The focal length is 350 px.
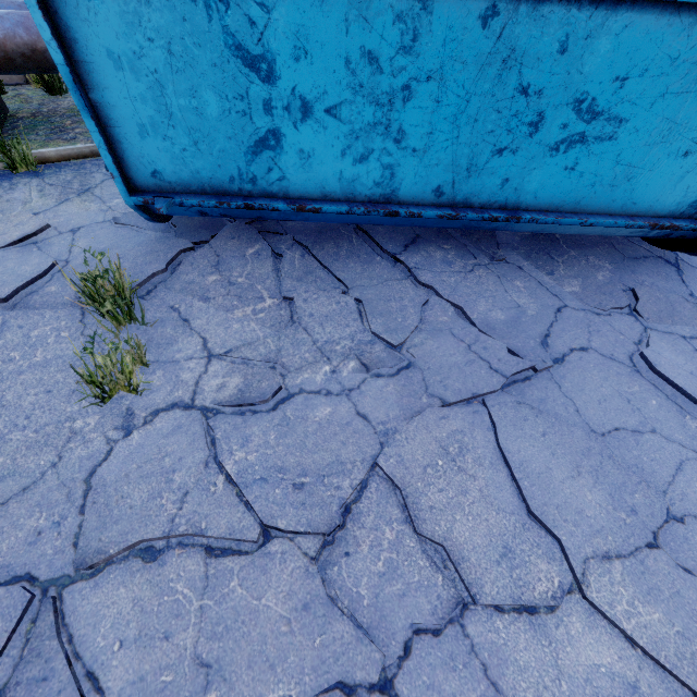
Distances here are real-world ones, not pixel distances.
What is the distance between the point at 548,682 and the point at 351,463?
50.3 inches

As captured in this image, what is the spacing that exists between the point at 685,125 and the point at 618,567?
286cm

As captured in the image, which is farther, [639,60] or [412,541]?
[639,60]

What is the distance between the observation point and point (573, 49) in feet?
6.69

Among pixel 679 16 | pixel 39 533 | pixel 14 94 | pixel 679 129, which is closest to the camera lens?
pixel 39 533

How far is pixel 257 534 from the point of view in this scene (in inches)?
67.6

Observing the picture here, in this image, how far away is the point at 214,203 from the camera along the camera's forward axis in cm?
273

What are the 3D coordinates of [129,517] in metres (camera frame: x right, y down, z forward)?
(-1.14, 0.88, 1.81)

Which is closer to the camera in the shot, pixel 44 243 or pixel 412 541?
pixel 412 541

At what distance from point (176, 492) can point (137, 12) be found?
8.60ft

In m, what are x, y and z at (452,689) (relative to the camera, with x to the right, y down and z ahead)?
(0.44, 1.46, 1.49)

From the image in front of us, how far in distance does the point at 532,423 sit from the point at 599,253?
8.62 ft

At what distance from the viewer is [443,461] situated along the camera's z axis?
211cm

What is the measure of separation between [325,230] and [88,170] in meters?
3.19

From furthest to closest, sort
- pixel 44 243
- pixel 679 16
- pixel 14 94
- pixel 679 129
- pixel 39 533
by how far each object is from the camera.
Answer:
pixel 14 94
pixel 44 243
pixel 679 129
pixel 679 16
pixel 39 533

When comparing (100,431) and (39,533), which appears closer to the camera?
(39,533)

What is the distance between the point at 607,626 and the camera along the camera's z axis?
1.66 m

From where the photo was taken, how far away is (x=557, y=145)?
97.3 inches

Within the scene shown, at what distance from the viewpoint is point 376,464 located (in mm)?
2109

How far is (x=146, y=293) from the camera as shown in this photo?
2.97 m

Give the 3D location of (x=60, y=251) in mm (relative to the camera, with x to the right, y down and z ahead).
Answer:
(-2711, -917, 3279)

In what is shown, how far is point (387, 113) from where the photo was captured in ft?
7.55

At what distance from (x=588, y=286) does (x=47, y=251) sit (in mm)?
5141
